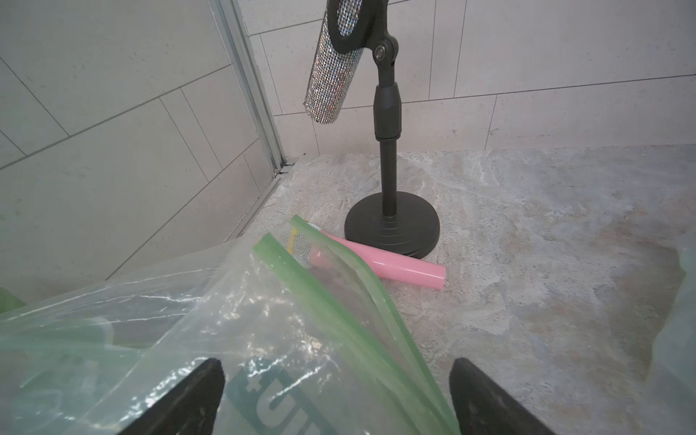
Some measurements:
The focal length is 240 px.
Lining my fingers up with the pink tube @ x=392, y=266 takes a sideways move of 5.2 centimetres to the right.
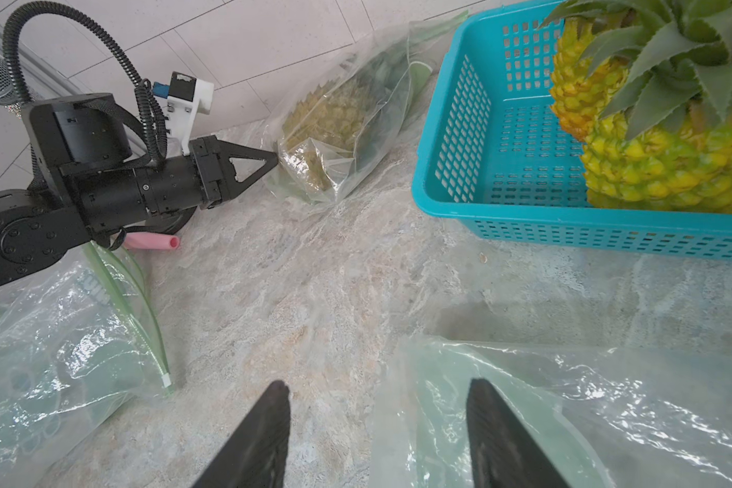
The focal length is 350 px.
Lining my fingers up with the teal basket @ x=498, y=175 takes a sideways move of 14.0 centimetres to the right.
